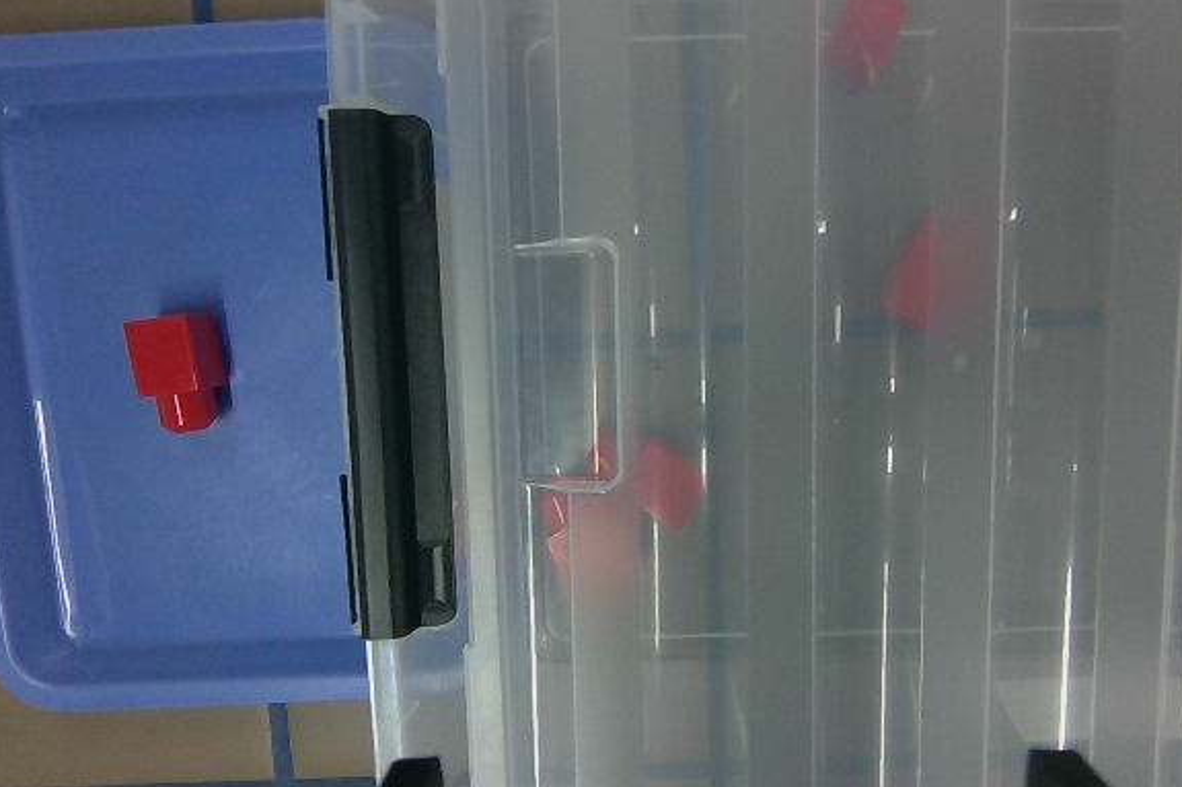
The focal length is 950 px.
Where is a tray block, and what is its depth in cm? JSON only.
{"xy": [177, 362], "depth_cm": 45.6}
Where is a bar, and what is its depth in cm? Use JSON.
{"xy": [393, 366], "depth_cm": 31.1}
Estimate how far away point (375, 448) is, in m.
0.312
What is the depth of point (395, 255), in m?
0.309
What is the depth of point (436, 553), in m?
0.323
